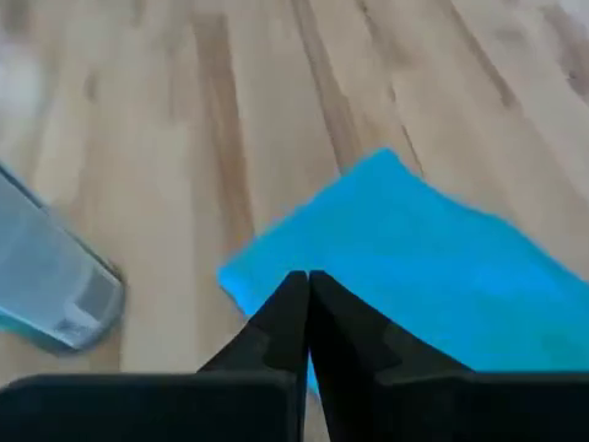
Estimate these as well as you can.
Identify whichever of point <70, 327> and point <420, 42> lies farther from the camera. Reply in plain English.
The more distant is point <420, 42>.
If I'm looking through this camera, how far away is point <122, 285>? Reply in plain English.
Its depth is about 25.4 centimetres.
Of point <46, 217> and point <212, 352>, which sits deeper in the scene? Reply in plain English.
It's point <212, 352>.
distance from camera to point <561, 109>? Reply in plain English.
Approximately 31.4 centimetres.
